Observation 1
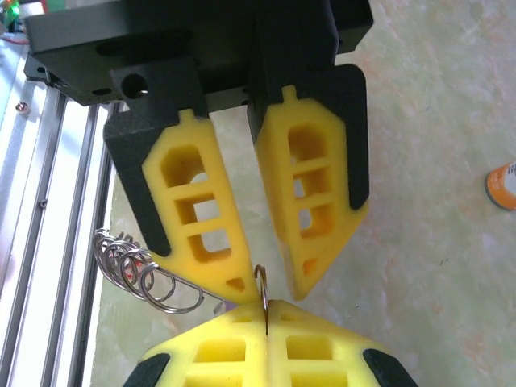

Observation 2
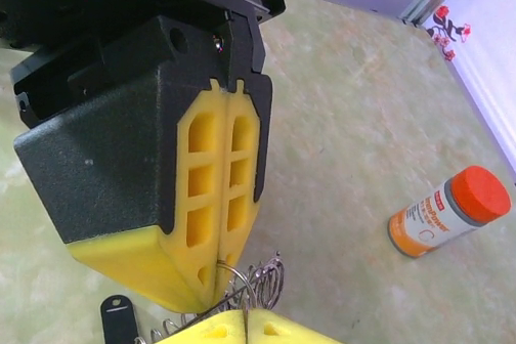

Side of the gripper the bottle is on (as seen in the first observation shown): right
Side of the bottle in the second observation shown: right.
